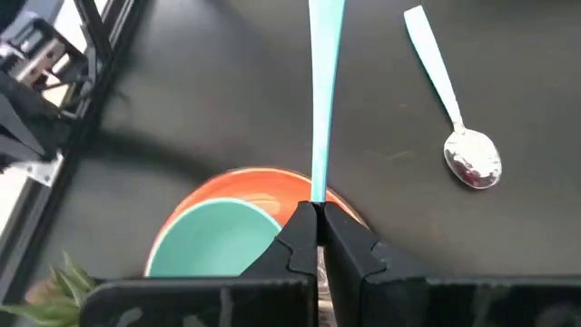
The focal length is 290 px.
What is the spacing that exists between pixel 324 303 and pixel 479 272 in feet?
0.44

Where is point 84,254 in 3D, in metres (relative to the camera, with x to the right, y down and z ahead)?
(-0.292, 0.124, 0.408)

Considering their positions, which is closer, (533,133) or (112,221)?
(533,133)

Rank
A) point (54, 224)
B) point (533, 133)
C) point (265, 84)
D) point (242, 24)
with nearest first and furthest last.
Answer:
point (533, 133), point (265, 84), point (242, 24), point (54, 224)

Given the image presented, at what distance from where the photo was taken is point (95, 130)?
46.0cm

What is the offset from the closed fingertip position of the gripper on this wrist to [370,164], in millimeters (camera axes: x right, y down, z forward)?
(69, -20, 188)

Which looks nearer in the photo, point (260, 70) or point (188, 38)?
point (260, 70)

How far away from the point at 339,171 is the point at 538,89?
0.19 m

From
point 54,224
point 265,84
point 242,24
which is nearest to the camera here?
point 265,84

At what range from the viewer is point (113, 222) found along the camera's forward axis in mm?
402

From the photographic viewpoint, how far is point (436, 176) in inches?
10.75

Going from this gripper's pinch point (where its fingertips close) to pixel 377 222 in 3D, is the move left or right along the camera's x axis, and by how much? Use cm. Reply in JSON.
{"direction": "right", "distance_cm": 7.1}

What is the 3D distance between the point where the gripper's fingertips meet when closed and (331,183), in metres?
0.20

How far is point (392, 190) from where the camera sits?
28.5cm

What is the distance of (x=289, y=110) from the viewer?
34.5cm

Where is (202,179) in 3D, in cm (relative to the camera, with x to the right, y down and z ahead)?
(-11.2, 1.6, 36.6)

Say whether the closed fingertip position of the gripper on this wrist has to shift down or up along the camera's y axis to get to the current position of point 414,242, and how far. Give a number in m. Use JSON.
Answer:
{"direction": "down", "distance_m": 0.051}

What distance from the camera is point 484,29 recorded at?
286mm

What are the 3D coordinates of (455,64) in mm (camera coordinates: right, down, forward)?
(161, -101, 289)

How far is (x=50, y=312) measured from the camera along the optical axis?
26.4 cm

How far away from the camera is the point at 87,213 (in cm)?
42.4

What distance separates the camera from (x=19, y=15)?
0.833 ft

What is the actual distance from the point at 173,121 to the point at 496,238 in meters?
0.39

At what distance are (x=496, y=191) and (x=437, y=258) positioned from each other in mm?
77

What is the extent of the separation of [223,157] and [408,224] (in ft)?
0.73

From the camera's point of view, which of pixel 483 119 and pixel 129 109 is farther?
pixel 129 109

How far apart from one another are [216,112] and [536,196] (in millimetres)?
347
